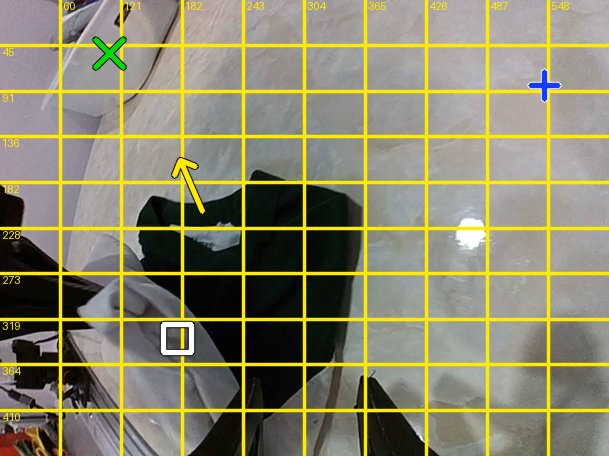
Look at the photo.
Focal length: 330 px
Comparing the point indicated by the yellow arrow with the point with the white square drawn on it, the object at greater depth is the point indicated by the yellow arrow.
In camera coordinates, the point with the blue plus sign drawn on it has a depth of 13.8 cm.
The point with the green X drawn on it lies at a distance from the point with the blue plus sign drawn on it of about 55.2 cm.
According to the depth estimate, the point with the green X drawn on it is 39.9 cm from the camera.
